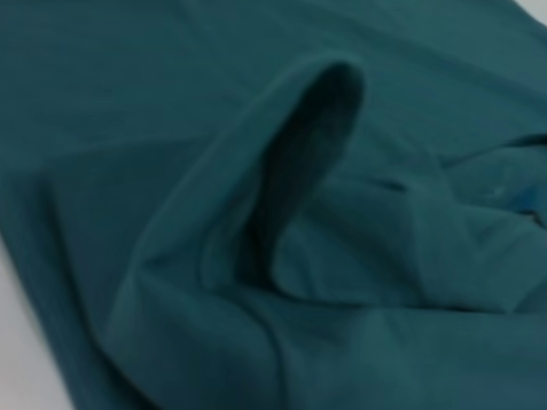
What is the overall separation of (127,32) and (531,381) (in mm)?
297

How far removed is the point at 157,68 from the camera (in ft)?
1.306

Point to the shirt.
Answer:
(216, 141)

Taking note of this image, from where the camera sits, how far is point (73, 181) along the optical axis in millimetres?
298

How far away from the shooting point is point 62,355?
0.755ft

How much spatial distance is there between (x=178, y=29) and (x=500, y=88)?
222 millimetres

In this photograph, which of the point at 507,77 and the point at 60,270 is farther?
the point at 507,77

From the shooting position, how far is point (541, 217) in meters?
0.378

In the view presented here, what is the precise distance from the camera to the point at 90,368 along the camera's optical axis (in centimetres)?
23.0

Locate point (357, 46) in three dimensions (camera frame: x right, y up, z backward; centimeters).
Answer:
(5.8, 11.1, -49.2)

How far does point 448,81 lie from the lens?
19.03 inches

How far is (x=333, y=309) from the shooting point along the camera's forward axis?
0.918 ft

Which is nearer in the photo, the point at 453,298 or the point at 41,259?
the point at 41,259

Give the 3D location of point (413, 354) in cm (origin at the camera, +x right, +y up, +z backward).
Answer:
(5.1, -5.5, -26.1)

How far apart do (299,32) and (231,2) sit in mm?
55

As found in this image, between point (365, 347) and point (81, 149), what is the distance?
158 millimetres

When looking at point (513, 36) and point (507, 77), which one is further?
point (513, 36)

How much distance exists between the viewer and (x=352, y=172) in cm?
36.4
